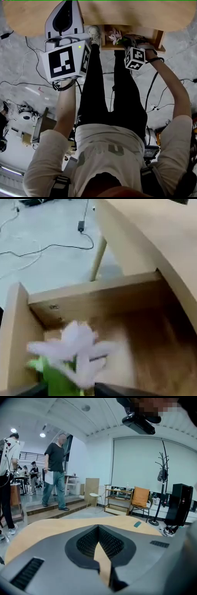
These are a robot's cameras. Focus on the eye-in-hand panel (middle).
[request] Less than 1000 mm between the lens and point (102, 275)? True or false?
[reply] True
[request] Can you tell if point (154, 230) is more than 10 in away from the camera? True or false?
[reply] False
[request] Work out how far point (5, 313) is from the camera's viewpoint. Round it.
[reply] About 12 cm
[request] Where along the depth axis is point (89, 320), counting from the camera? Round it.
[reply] About 19 cm
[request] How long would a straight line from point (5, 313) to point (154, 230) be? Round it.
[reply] About 22 cm
